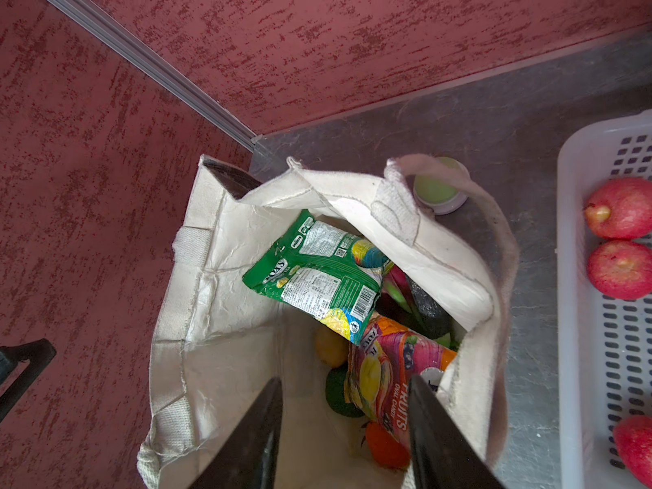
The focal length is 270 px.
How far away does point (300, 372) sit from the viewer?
372mm

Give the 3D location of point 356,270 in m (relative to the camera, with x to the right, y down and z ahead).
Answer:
(0.037, 0.028, 0.323)

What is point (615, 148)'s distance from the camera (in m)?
0.26

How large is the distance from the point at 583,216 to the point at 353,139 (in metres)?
0.40

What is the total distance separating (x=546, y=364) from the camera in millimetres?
306

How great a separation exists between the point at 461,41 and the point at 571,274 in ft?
1.24

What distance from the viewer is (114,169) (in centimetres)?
56.0

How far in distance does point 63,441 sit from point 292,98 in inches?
29.49

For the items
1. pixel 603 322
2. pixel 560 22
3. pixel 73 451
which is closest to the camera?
pixel 603 322

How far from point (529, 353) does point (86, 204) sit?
2.419ft

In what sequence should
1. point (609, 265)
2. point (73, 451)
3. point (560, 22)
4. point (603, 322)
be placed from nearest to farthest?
1. point (609, 265)
2. point (603, 322)
3. point (560, 22)
4. point (73, 451)

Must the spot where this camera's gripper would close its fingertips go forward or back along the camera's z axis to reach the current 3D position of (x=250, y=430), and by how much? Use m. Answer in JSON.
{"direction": "back", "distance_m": 0.022}

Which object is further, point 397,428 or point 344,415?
point 344,415

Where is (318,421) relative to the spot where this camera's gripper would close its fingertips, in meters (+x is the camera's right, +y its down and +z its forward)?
(-0.012, 0.157, 0.252)

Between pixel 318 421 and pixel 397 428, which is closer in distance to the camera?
pixel 397 428

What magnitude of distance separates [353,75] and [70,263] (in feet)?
2.00

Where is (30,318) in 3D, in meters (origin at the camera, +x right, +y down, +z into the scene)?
(-0.476, 0.112, 0.475)

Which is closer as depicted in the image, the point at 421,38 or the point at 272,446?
the point at 272,446

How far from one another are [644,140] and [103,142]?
794mm

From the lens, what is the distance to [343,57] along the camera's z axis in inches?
19.59

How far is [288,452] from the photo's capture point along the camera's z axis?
0.30 metres

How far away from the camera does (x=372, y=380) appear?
0.30 meters

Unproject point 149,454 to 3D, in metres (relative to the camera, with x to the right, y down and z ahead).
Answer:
(-0.137, 0.154, 0.228)

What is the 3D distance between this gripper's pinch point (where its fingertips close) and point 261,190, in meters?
0.16

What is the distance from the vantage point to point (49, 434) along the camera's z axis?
1.629ft

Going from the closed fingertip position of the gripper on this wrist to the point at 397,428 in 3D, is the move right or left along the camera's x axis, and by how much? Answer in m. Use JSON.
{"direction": "right", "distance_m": 0.068}

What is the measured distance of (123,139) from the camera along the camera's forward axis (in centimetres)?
57.0
